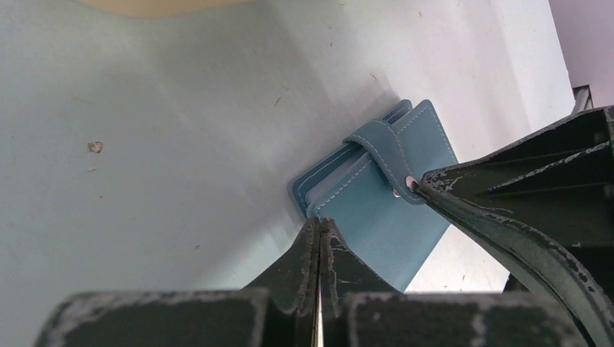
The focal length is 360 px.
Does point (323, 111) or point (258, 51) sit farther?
point (323, 111)

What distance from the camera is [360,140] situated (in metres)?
0.172

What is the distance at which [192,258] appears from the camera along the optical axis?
0.130 m

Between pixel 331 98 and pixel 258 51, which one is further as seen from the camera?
pixel 331 98

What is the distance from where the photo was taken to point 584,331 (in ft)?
0.283

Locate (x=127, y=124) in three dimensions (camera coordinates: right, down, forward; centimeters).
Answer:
(-5.8, -1.6, 12.1)

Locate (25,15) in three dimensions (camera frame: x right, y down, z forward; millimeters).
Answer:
(-79, -45, 107)

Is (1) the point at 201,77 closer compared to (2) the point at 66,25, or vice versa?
(2) the point at 66,25

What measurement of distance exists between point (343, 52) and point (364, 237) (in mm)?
96

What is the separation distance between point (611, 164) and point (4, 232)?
182mm

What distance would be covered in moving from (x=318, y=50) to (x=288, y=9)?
23 millimetres

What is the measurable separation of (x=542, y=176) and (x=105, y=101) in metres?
0.152

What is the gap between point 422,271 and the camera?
0.715 ft

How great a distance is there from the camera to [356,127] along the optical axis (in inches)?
7.55

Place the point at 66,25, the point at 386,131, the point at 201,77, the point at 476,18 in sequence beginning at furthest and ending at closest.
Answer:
the point at 476,18
the point at 386,131
the point at 201,77
the point at 66,25

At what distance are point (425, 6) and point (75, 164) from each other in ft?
0.765

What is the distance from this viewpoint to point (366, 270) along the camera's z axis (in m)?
0.089

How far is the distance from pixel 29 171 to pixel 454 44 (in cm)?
26.9

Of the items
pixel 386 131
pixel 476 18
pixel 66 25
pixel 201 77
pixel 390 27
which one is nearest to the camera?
pixel 66 25

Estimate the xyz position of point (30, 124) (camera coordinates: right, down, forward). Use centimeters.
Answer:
(-7.7, -1.4, 10.5)

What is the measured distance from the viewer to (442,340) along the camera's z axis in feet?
0.098

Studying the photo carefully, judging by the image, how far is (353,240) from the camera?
16.2 centimetres

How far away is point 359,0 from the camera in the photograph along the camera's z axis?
0.668ft
